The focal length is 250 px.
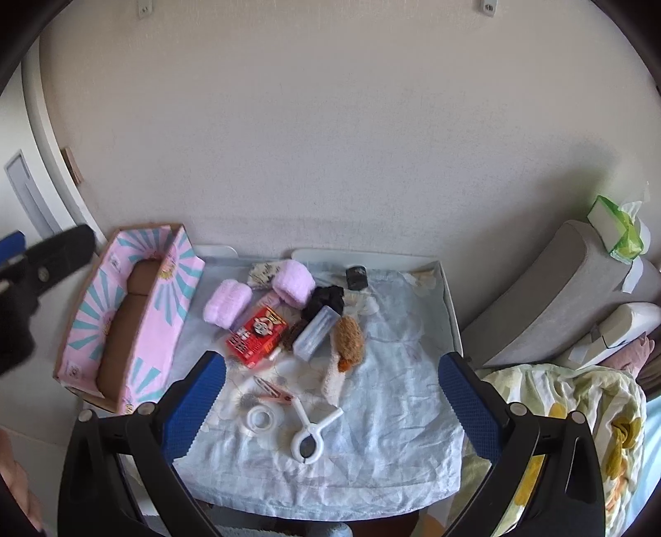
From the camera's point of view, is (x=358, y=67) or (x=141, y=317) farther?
(x=141, y=317)

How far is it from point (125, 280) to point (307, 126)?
0.42m

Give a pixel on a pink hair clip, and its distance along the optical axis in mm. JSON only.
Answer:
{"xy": [276, 395], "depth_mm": 295}

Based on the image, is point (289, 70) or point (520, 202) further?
point (520, 202)

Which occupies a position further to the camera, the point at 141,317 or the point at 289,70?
the point at 141,317

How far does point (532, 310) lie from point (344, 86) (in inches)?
17.76

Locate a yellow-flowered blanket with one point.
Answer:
(619, 440)

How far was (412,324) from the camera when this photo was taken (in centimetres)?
36.9

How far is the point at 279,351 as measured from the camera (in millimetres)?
331

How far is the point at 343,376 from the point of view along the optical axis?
311mm

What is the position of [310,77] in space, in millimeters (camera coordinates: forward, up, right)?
(207, 210, -20)

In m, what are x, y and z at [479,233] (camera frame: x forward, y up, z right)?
(0.355, 0.070, 0.243)

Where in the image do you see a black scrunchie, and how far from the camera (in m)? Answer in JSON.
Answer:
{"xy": [326, 300], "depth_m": 0.365}

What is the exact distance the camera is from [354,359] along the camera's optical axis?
1.004 ft

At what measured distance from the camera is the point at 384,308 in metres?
0.38

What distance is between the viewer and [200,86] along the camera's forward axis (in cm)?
20.7

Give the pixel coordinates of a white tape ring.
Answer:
(261,418)

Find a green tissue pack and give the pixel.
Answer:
(617,227)

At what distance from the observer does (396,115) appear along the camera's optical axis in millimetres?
233

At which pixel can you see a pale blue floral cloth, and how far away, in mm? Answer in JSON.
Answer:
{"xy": [384, 417], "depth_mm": 286}

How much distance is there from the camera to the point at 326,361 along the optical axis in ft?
1.08

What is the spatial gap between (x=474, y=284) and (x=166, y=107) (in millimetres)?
599

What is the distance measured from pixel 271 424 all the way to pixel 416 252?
338 millimetres
